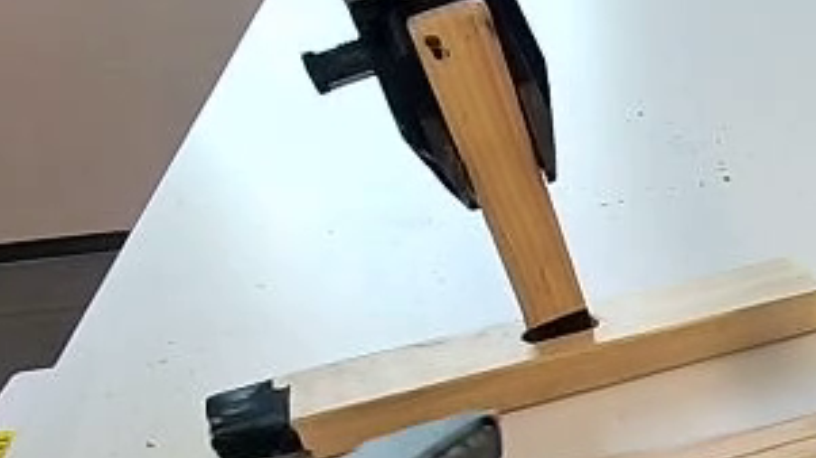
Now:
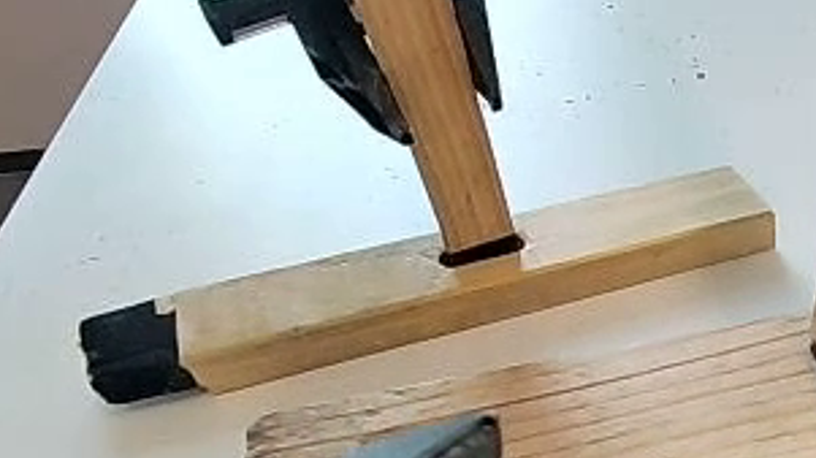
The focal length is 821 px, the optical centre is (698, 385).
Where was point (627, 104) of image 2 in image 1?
[659, 206]
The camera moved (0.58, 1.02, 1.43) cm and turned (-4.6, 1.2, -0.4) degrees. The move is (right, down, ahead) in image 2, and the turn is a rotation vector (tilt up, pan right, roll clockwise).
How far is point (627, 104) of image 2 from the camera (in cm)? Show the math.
In image 1: (659, 206)
Lens distortion: small
With the camera's turn undone = (659, 206) rotated by (4.6, -1.2, 0.4) degrees = (642, 135)
Parallax in y = 135 − 104 = 31 px
Pixels from centre = 135 − 385 = -250 px
Depth = (focal length × move down − pixels from centre × move ahead) ÷ parallax = (821 × 1.02 − (-250) × 1.43) ÷ 31 = (837.42 − (-357.5)) ÷ 31 = 1194.92 ÷ 31 = 38.5 cm
